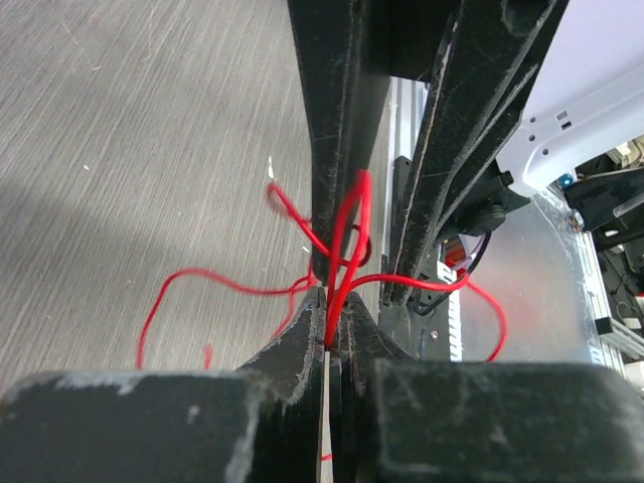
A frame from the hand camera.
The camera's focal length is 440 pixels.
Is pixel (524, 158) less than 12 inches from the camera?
no

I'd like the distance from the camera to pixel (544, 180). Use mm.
392 millimetres

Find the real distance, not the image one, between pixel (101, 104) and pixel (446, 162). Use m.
0.335 metres

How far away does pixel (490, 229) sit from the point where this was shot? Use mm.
440 millimetres

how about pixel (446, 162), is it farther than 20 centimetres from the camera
no

